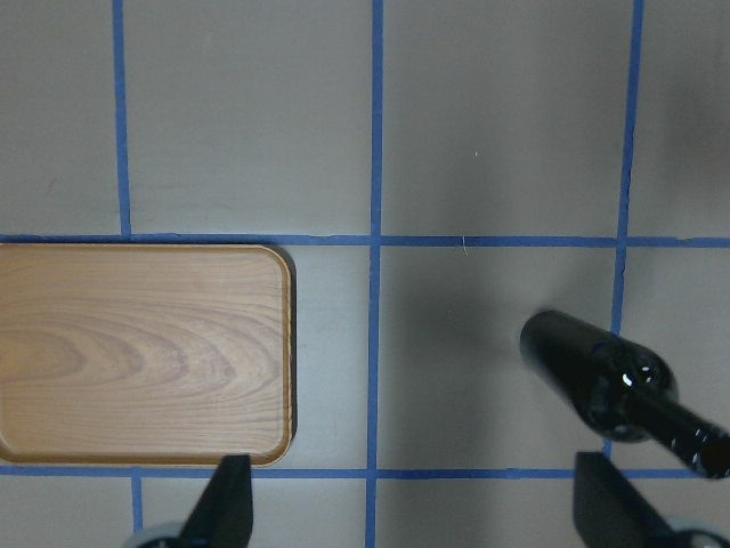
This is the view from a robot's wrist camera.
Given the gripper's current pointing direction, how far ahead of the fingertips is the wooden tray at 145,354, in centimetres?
approximately 36.4 centimeters
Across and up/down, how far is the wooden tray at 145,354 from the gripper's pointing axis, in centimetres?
23.6 centimeters to the left; 6.0 centimeters down
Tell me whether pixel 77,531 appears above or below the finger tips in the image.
below
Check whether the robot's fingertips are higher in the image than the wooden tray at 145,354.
no
